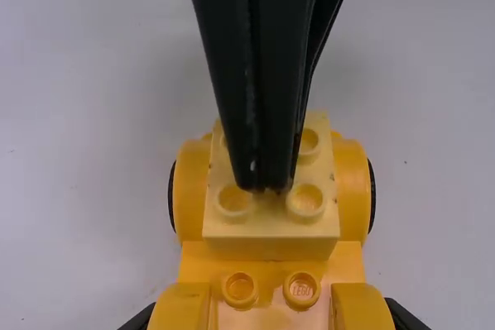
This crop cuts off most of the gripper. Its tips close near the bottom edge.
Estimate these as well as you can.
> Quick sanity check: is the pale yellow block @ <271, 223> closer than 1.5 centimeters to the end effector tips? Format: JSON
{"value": false}
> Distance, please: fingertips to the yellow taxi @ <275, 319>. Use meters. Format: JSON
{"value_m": 0.014}
